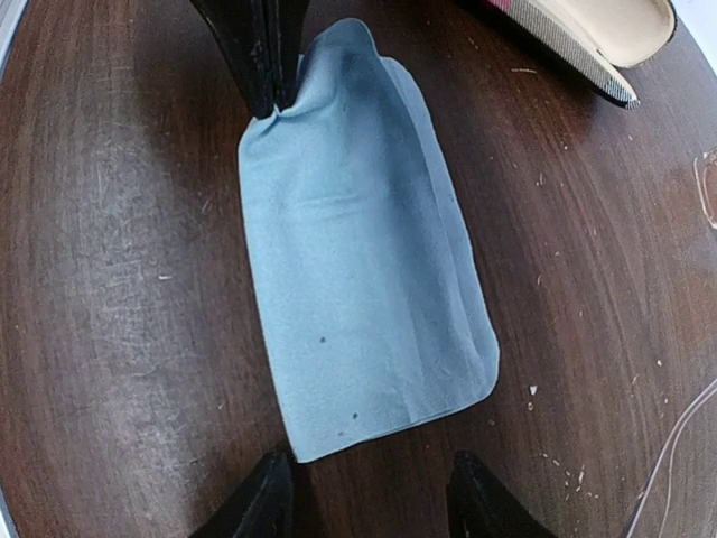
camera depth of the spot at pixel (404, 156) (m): 0.126
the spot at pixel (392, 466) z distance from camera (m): 0.104
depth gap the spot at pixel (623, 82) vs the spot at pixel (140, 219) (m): 0.046
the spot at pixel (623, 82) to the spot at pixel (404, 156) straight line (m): 0.133
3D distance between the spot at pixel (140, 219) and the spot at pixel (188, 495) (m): 0.083
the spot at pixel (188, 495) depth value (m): 0.086
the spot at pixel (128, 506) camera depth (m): 0.080
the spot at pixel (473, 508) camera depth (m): 0.069
